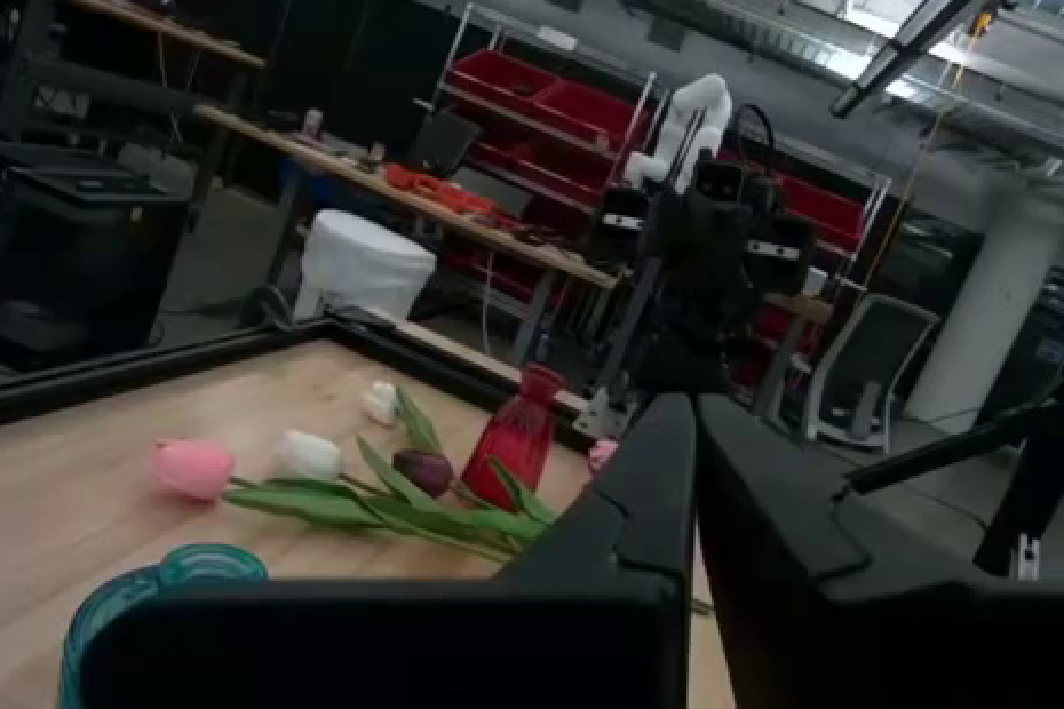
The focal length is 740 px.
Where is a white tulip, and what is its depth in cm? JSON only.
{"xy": [312, 458], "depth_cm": 47.4}
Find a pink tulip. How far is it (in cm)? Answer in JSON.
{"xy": [195, 465], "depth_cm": 43.5}
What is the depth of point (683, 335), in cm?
73.0
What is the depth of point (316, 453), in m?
0.477
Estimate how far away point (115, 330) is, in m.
2.277
